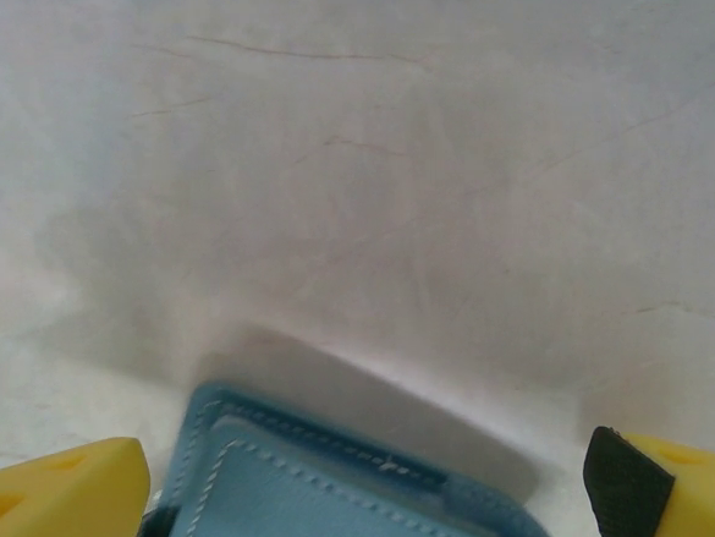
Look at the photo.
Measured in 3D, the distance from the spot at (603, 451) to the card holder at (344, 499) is 4.9 centimeters.
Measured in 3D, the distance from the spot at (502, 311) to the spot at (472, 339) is 0.8 centimeters.
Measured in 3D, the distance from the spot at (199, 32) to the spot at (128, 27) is 1.4 centimeters.
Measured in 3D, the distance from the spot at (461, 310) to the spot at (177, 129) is 6.6 centimeters.
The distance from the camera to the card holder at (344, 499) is 9.2 centimeters.
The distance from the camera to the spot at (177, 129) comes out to 9.5 centimeters.
